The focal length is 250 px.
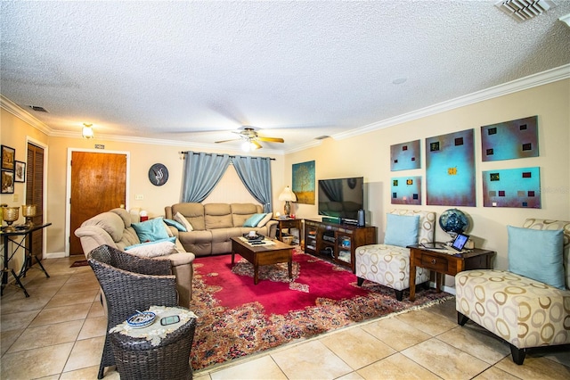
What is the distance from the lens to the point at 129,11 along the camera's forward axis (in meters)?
1.61

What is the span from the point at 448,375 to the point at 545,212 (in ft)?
6.12

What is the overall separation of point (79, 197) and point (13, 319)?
309 cm

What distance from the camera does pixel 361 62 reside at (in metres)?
2.26

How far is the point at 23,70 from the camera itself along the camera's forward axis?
95.4 inches

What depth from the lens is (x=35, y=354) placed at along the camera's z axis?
196 cm

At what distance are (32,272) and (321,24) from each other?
17.1 feet

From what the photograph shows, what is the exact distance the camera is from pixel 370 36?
187cm

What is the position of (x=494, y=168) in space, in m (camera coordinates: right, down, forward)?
(2.30, -0.24, 2.79)

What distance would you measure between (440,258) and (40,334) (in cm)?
384

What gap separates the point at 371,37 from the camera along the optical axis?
1.89 meters

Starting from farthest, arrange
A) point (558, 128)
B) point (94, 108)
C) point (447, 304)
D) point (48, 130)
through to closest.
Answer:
1. point (48, 130)
2. point (94, 108)
3. point (447, 304)
4. point (558, 128)

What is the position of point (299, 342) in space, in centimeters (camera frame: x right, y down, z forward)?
(12, 127, 212)

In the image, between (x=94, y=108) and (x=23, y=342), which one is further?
(x=94, y=108)

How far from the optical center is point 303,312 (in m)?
2.62

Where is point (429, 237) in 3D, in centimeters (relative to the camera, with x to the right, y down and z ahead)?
(184, 61, 323)

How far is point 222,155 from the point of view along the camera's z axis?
242 inches

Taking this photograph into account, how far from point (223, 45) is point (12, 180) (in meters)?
3.64

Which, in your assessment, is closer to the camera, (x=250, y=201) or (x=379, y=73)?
(x=379, y=73)

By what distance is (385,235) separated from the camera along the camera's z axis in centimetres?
369

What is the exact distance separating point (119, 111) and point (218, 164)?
2.69m

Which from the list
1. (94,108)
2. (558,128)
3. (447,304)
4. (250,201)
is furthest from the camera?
(250,201)

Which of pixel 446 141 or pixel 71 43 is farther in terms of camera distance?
pixel 446 141
